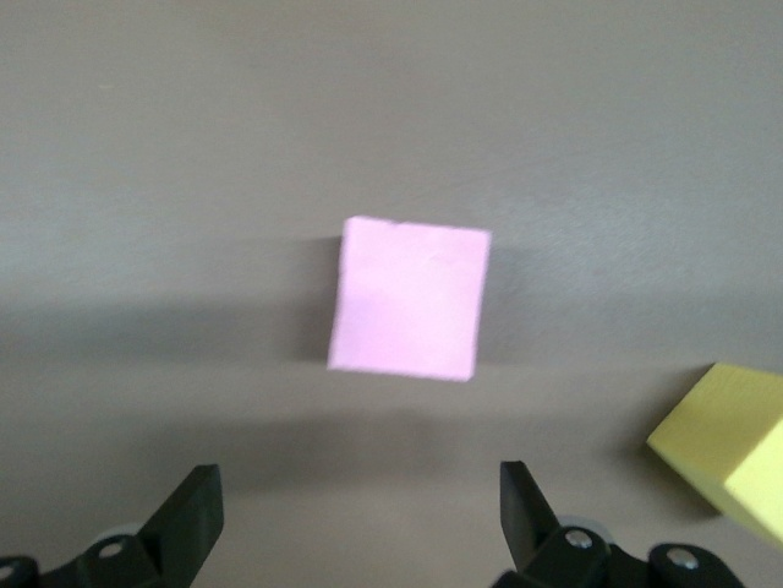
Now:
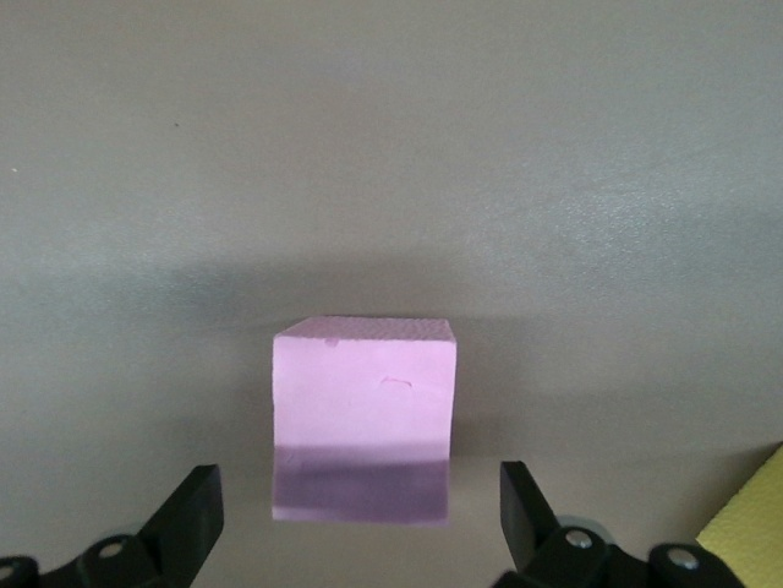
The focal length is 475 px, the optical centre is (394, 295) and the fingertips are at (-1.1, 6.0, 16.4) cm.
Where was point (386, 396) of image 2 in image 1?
[432, 270]
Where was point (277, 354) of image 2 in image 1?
[351, 230]
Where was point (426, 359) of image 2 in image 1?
[465, 244]
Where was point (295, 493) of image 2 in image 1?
[353, 341]
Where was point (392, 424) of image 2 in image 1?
[434, 292]
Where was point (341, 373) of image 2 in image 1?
[399, 249]
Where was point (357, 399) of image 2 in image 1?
[410, 271]
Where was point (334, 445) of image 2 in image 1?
[387, 305]
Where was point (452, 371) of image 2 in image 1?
[483, 254]
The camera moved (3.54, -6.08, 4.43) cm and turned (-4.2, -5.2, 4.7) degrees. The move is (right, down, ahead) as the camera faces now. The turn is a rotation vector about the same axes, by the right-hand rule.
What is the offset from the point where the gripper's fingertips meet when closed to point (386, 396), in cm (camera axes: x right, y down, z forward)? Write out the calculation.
Match in image 1: (432, 270)
Lens distortion: small
With the camera's turn undone = (432, 270) rotated by (4.2, 5.2, -4.7) degrees = (473, 230)
Shift in y = 230 − 396 = -166 px
Pixels from centre = 230 − 295 = -65 px
Depth = (focal length × move down − pixels from centre × move ahead) ÷ shift = (475 × (-6.08) − (-65) × 4.43) ÷ (-166) = (-2888 − (-287.95)) ÷ (-166) = -2600.05 ÷ (-166) = 15.7 cm
Right of the camera = (x − centre x) × depth ÷ focal length = (386 − 394) × 15.7 ÷ 475 = -0.3 cm
Down from the camera = (y − centre y) × depth ÷ focal length = (396 − 295) × 15.7 ÷ 475 = 3.3 cm
Offset = (right, down, depth) − fingertips = (-0.3, 3.3, 15.7) − (-1.1, 6.0, 16.4) = (0.8, -2.7, -0.7) cm
Would closing now pinch that exact spot? no
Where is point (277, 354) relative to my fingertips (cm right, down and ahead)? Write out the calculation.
Match in image 1: (351, 230)
Lens distortion: small
With the camera's turn undone = (351, 230) rotated by (4.2, 5.2, -4.7) degrees = (387, 197)
Shift in y = 197 − 354 = -157 px
Pixels from centre = 197 − 295 = -98 px
Depth = (focal length × move down − pixels from centre × move ahead) ÷ shift = (475 × (-6.08) − (-98) × 4.43) ÷ (-157) = (-2888 − (-434.14)) ÷ (-157) = -2453.86 ÷ (-157) = 15.6 cm
Right of the camera = (x − centre x) × depth ÷ focal length = (277 − 394) × 15.6 ÷ 475 = -3.8 cm
Down from the camera = (y − centre y) × depth ÷ focal length = (354 − 295) × 15.6 ÷ 475 = 1.9 cm
Offset = (right, down, depth) − fingertips = (-3.8, 1.9, 15.6) − (-1.1, 6.0, 16.4) = (-2.7, -4.1, -0.8) cm
Would closing now pinch that exact spot? no
